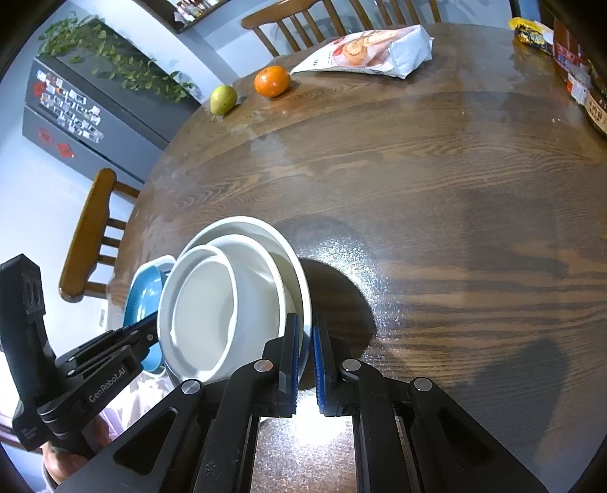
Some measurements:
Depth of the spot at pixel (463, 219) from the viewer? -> Approximately 13.8 centimetres.
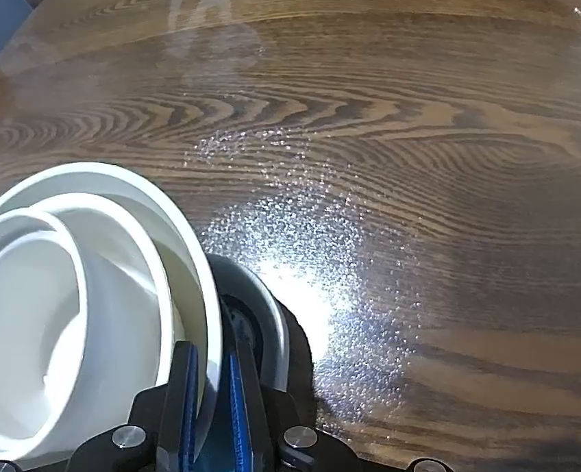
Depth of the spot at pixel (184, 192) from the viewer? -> Approximately 21.7 centimetres.
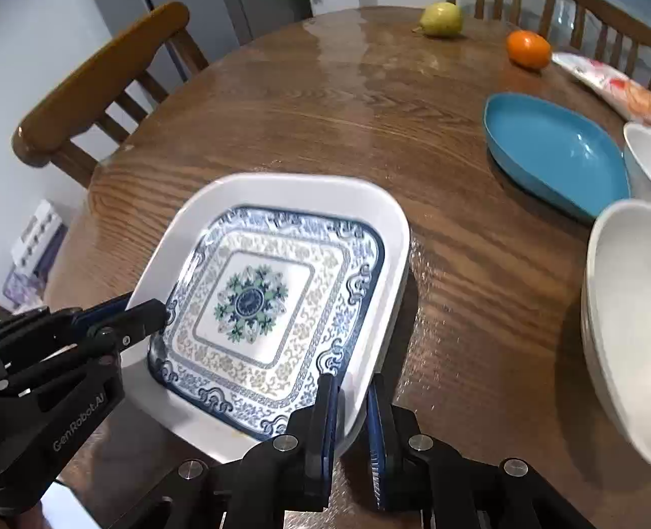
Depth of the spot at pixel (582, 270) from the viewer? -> Approximately 14.7 centimetres.
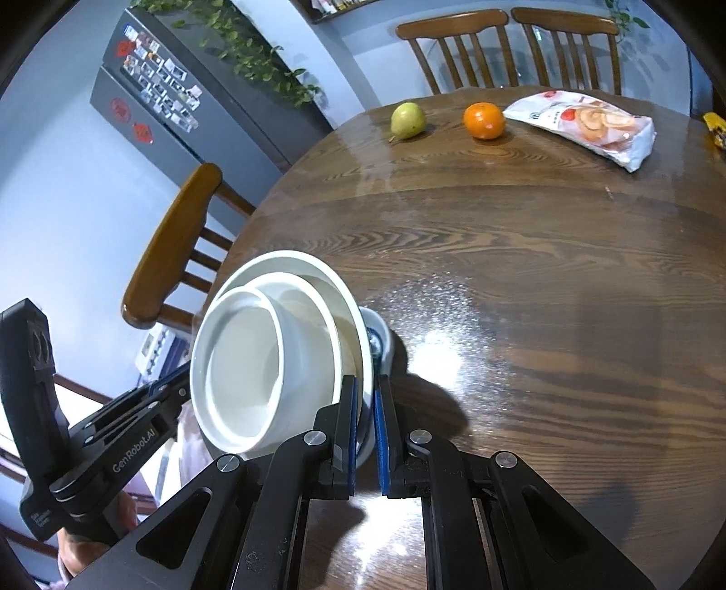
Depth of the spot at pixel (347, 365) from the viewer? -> Approximately 11.6 centimetres.
